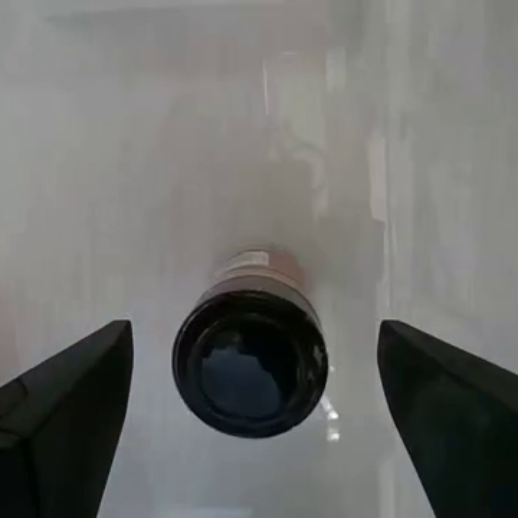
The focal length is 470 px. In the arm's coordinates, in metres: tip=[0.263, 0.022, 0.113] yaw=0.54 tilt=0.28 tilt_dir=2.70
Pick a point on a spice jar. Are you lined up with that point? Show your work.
Spice jar: pixel (251, 366)
Where the gripper would land: (265, 326)
Gap right in the image ~ -0.003 m
Gap up in the image ~ -0.011 m
Image right, in the arm's axes = (cos(yaw), sin(yaw)) = (cos(0.54), sin(0.54)) = (0.858, 0.514)
Image up, in the arm's axes = (-sin(yaw), cos(yaw)) = (-0.514, 0.858)
Move = gap right * image right + gap up * image up = -0.003 * (0.858, 0.514) + (-0.011) * (-0.514, 0.858) = (0.003, -0.011) m
New position = tip + move = (0.263, 0.022) + (0.003, -0.011) = (0.266, 0.011) m
Length of the move = sqrt(0.003**2 + (-0.011)**2) = 0.011 m
Lined up (within 0.02 m)? 0.011 < 0.02, so yes
